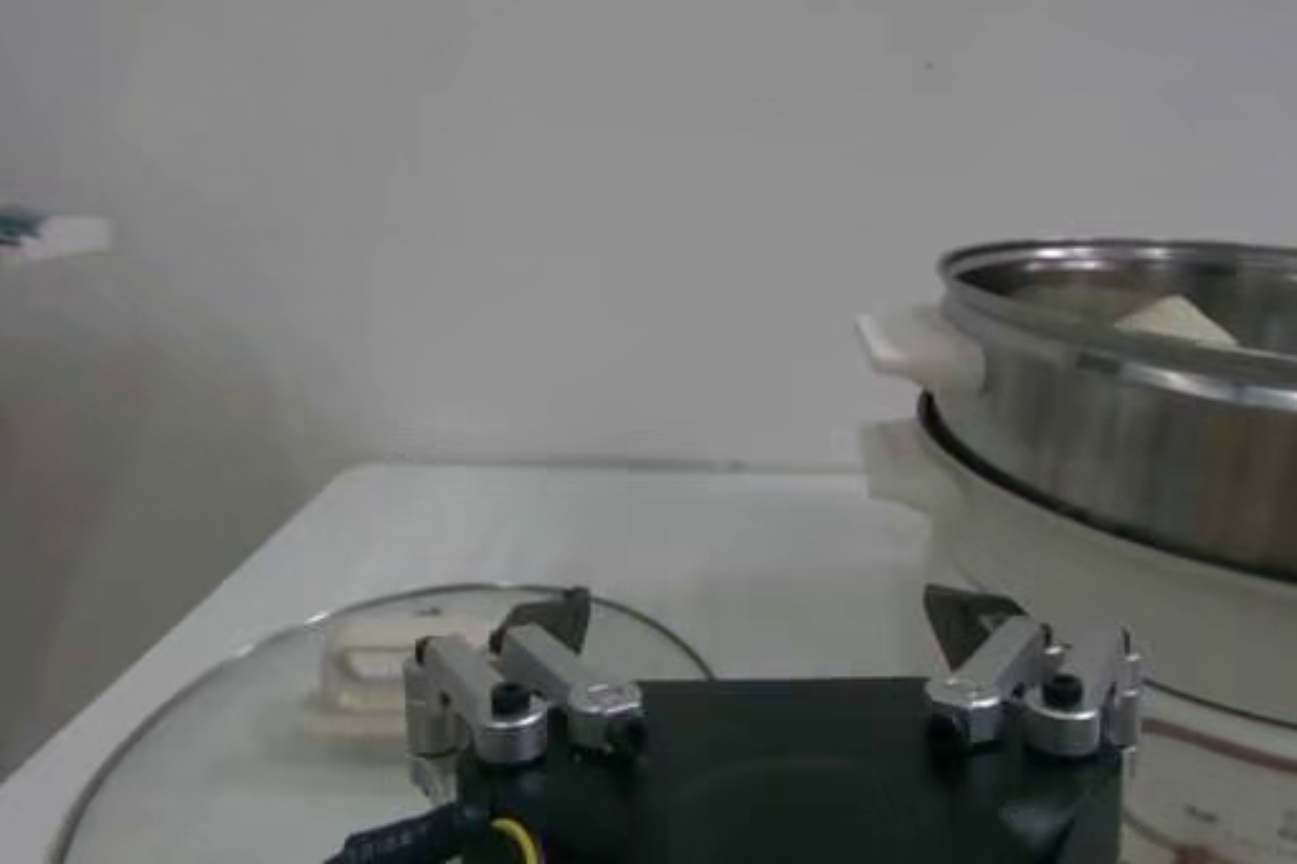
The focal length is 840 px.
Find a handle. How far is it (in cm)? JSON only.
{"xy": [920, 350], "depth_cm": 34.0}
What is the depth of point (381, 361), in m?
0.69
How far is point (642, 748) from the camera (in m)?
0.16
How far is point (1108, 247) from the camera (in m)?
0.47
